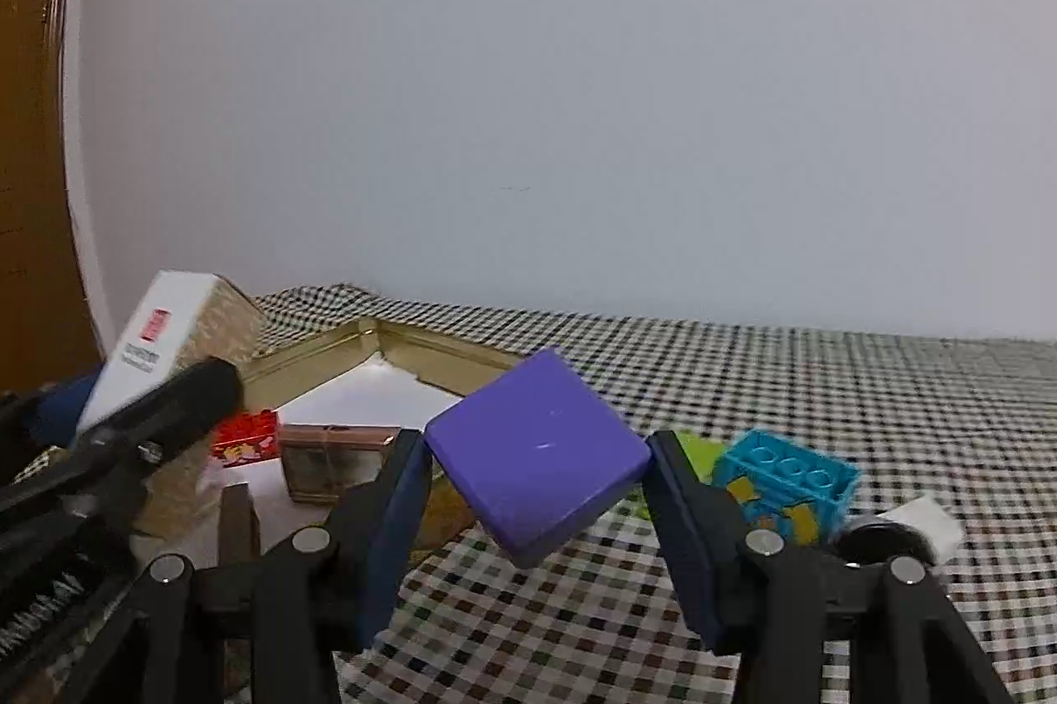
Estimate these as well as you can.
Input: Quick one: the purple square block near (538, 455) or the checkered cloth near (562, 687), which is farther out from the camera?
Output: The checkered cloth.
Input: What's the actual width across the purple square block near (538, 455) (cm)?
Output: 3.8 cm.
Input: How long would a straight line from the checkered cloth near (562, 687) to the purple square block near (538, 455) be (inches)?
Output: 3.6 in.
